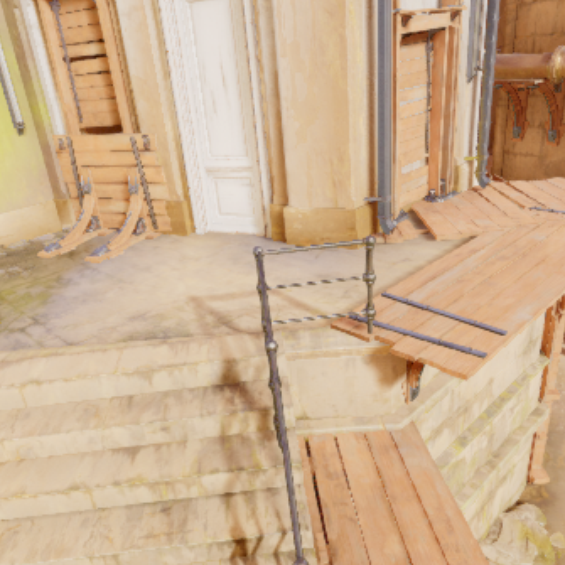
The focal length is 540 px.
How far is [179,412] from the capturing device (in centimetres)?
465

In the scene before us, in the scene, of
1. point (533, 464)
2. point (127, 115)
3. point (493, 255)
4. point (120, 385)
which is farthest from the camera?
point (533, 464)

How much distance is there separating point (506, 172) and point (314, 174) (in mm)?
9197

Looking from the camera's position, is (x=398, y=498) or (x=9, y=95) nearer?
(x=398, y=498)

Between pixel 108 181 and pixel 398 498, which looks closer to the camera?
pixel 398 498

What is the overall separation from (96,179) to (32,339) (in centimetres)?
412

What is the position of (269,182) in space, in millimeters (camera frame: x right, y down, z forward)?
(-225, -1444, 8068)

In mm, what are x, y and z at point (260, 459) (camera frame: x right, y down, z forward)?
(-191, 1463, 4345)

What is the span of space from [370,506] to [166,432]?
6.12ft

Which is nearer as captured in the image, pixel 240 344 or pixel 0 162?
pixel 240 344

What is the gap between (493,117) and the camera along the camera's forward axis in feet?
79.7

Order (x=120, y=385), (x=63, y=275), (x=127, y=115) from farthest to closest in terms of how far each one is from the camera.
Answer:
1. (x=127, y=115)
2. (x=63, y=275)
3. (x=120, y=385)

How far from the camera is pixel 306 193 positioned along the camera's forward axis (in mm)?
7685

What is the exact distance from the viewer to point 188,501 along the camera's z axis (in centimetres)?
425

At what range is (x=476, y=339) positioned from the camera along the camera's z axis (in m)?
4.97

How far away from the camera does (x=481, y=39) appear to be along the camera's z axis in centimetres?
846

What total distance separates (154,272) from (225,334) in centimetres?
237

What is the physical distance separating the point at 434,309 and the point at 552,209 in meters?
3.69

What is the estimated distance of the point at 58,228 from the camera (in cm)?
988

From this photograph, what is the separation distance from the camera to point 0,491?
166 inches

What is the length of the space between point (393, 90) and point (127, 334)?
483 centimetres

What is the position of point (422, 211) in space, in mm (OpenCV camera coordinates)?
(2161, -1078, 8636)

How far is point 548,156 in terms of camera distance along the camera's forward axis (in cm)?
1352
